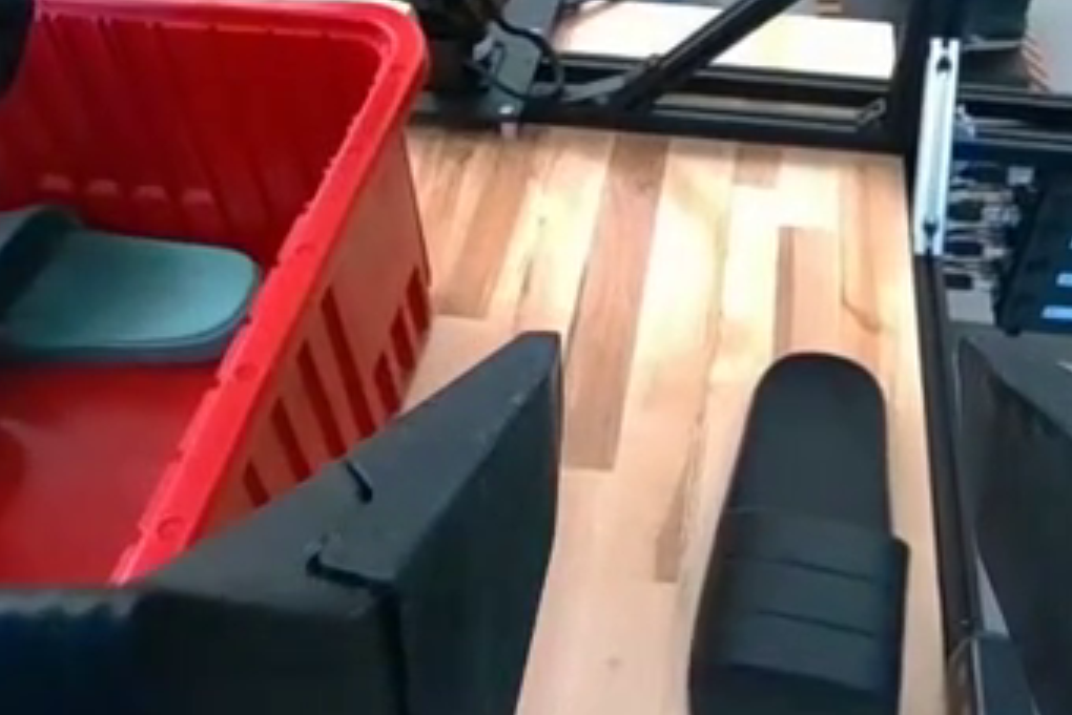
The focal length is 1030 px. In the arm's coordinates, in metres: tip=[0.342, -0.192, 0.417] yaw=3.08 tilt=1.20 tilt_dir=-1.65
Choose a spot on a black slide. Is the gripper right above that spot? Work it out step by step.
Black slide: at (805, 530)
Going straight down, the gripper lands: below the image
Error right in the image ≈ 0.064 m
Error up in the image ≈ 0.199 m
Image right, in the arm's axes = (cos(yaw), sin(yaw)) = (cos(3.08), sin(3.08)) = (-0.998, 0.062)
Image up, in the arm's axes = (-sin(yaw), cos(yaw)) = (-0.062, -0.998)
Move = error right * image right + error up * image up = 0.064 * (-0.998, 0.062) + 0.199 * (-0.062, -0.998) = (-0.076, -0.195) m
Goal = tip + move = (0.342, -0.192) + (-0.076, -0.195) = (0.266, -0.387) m
Length of the move = sqrt((-0.076)^2 + (-0.195)^2) = 0.209 m
Lined up (within 0.02 m)? 0.209 >= 0.02, so no
